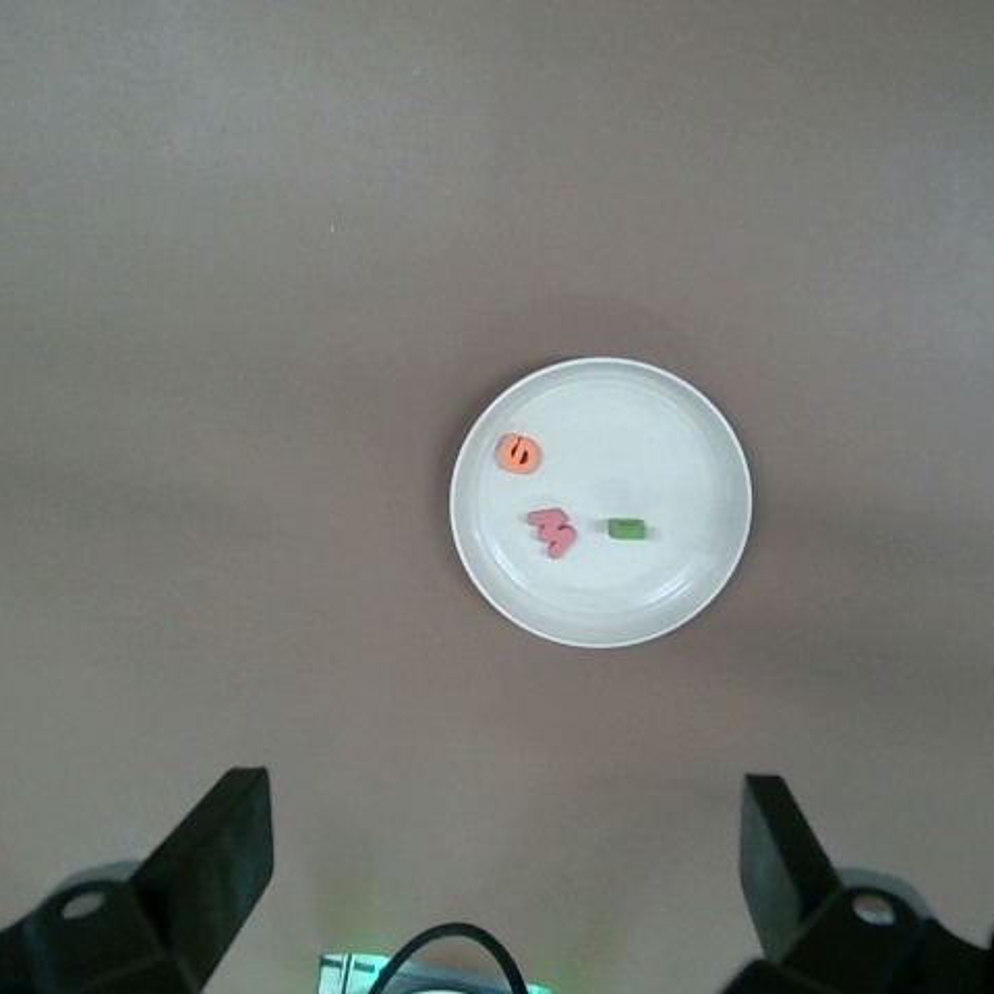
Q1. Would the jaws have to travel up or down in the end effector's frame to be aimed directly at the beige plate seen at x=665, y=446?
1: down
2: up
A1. 2

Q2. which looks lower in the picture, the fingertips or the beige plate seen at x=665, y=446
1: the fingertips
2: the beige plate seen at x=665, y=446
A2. 1

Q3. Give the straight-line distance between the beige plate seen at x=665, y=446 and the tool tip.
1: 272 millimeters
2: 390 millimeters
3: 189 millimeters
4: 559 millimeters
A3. 2

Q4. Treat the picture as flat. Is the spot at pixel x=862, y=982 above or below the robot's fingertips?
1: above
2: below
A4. 2

